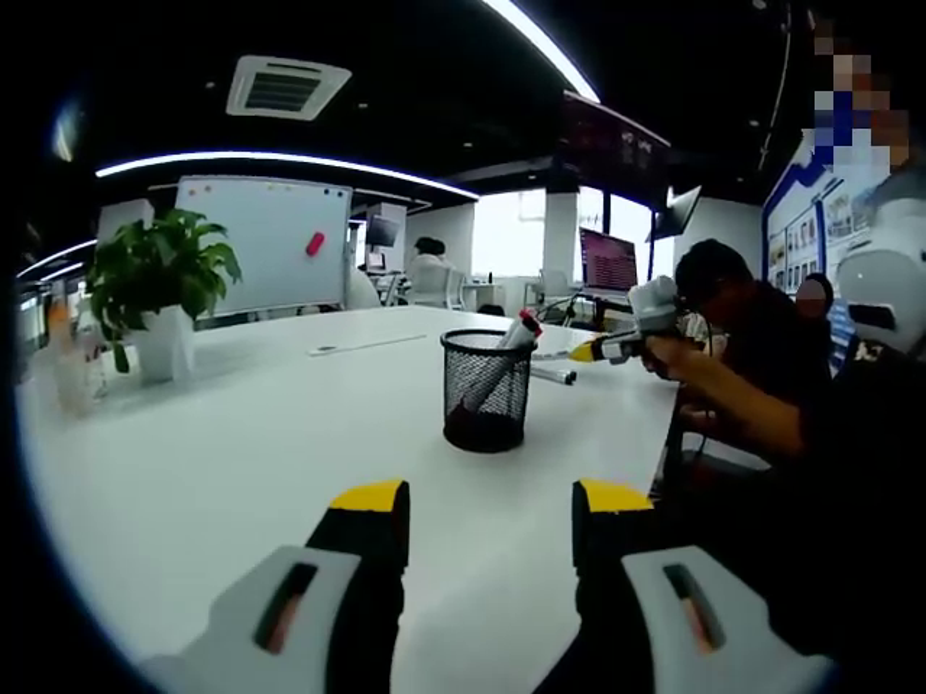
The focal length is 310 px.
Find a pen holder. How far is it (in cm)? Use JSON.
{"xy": [486, 379], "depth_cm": 24.9}
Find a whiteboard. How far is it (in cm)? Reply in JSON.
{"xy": [271, 217], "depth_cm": 100.5}
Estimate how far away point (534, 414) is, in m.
0.356
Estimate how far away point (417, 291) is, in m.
3.196
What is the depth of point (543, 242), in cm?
504.9
